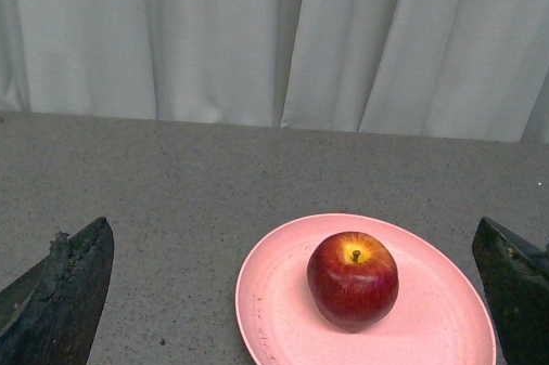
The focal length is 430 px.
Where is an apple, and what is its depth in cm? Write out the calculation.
Pixel: (352, 270)
Opposite edges: (331, 235), (375, 322)
Span in pixels = √((375 - 331)² + (322 - 235)²) = 97 px
Physical span ≈ 8.0 cm
Distance from the camera = focal length × physical span / span in pixels = 430 × 8.0 / 97 = 35.5 cm
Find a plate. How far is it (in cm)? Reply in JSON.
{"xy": [426, 354], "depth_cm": 37.2}
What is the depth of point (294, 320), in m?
0.394
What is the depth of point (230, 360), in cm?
36.5
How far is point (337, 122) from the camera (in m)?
0.700
